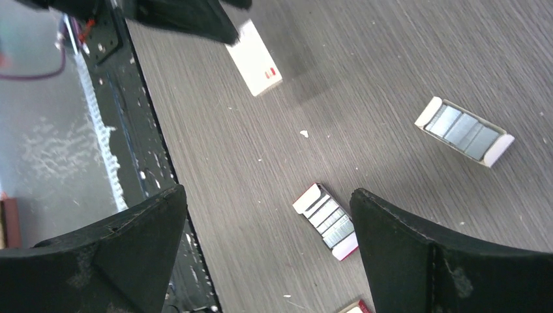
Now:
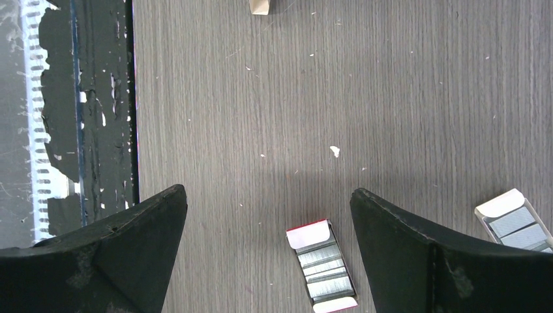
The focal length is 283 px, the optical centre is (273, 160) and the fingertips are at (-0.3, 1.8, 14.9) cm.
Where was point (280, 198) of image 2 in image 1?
[283, 184]
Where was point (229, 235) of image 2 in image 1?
[260, 227]
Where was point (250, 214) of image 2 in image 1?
[267, 205]
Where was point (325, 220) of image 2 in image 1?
[314, 183]
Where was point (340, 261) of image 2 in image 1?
[341, 211]
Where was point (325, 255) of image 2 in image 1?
[328, 211]
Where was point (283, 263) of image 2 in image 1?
[304, 232]
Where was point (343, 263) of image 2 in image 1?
[343, 212]
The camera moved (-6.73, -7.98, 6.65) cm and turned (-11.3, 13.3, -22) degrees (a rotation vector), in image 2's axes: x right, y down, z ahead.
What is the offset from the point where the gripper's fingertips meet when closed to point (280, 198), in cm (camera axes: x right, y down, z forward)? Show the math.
Match in image 1: (283, 184)
Lens distortion: small
Corrected for the turn = (283, 184) rotated by (11.3, -13.3, 22) degrees = (219, 118)
Parallax in y = 118 − 198 = -80 px
Pixels from centre = 118 − 160 = -42 px
Depth = (focal length × move down − pixels from centre × move ahead) / parallax = (283 × (-7.98) − (-42) × 6.65) / (-80) = (-2258.34 − (-279.3)) / (-80) = -1979.04 / (-80) = 24.7 cm
Right of the camera = (x − centre x) × depth / focal length = (280 − 273) × 24.7 / 283 = 0.6 cm
Down from the camera = (y − centre y) × depth / focal length = (198 − 160) × 24.7 / 283 = 3.3 cm
From the fingertips = (right, down, depth) − fingertips = (0.6, 3.3, 24.7) − (-0.3, 1.8, 14.9) = (0.9, 1.5, 9.8) cm
Between the fingers? no
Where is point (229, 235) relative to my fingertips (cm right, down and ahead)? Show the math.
Match in image 1: (260, 227)
Lens distortion: small
Corrected for the turn = (260, 227) rotated by (11.3, -13.3, 22) degrees = (180, 150)
Parallax in y = 150 − 235 = -85 px
Pixels from centre = 150 − 160 = -10 px
Depth = (focal length × move down − pixels from centre × move ahead) / parallax = (283 × (-7.98) − (-10) × 6.65) / (-85) = (-2258.34 − (-66.5)) / (-85) = -2191.84 / (-85) = 25.8 cm
Right of the camera = (x − centre x) × depth / focal length = (229 − 273) × 25.8 / 283 = -4.0 cm
Down from the camera = (y − centre y) × depth / focal length = (235 − 160) × 25.8 / 283 = 6.8 cm
From the fingertips = (right, down, depth) − fingertips = (-4.0, 6.8, 25.8) − (-0.3, 1.8, 14.9) = (-3.7, 5.0, 10.9) cm
Between the fingers? no
